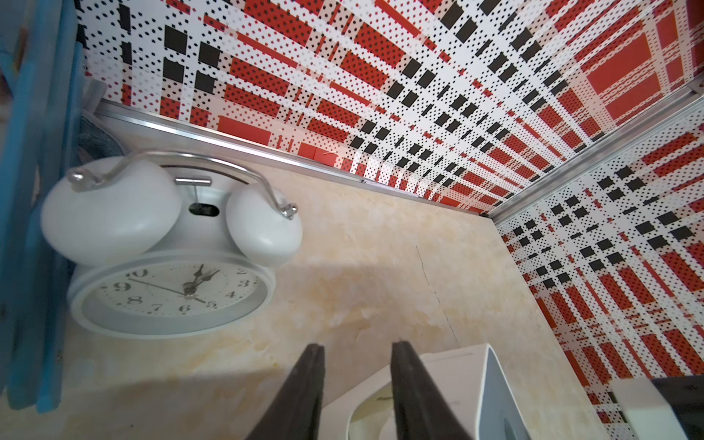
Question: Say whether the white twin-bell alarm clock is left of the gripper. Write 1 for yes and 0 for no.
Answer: 1

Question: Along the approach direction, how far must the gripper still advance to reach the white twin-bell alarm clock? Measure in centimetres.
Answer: Approximately 4.2 cm.

